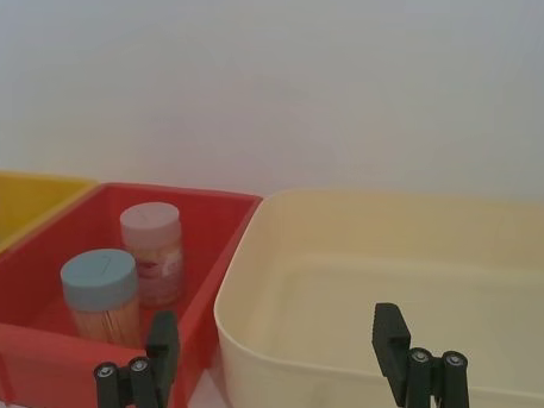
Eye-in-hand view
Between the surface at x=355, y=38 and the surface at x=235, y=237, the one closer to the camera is the surface at x=235, y=237.
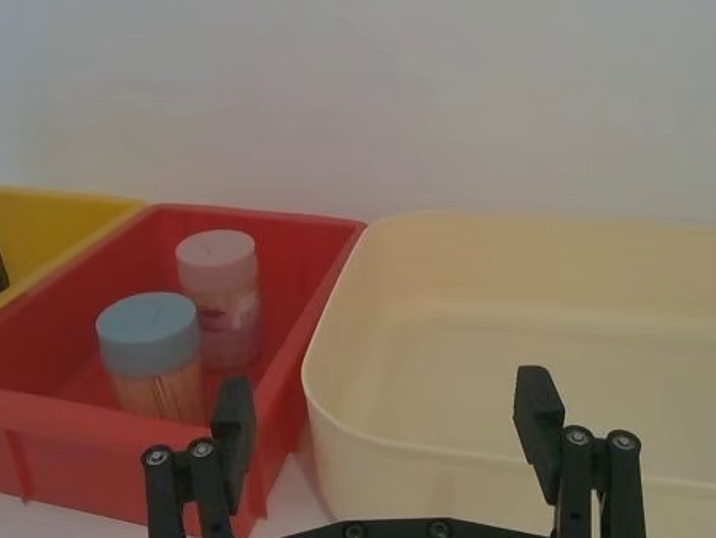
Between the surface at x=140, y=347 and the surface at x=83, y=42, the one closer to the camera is the surface at x=140, y=347.
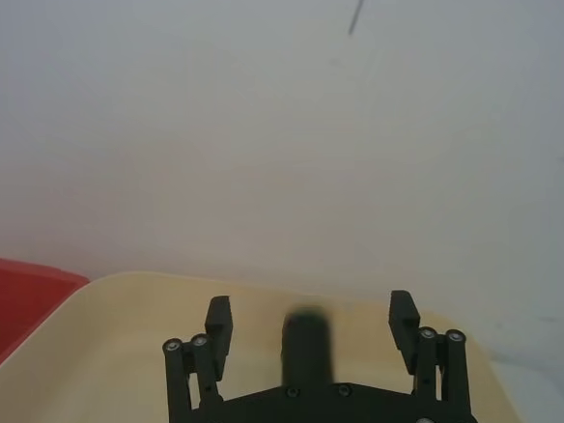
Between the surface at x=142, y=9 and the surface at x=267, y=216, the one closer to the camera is the surface at x=142, y=9.
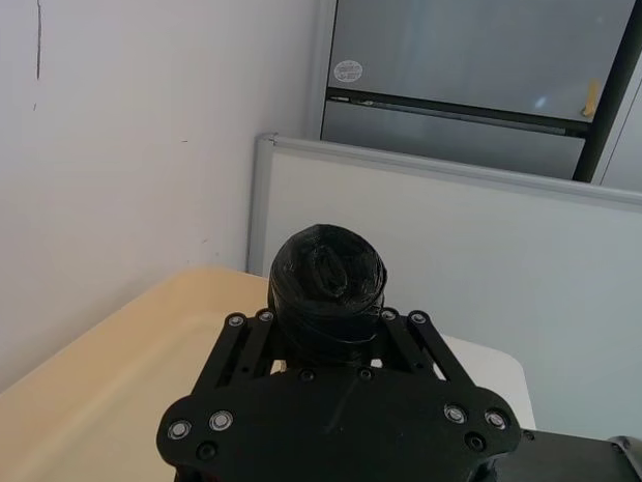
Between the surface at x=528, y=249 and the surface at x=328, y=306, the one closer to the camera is the surface at x=328, y=306.
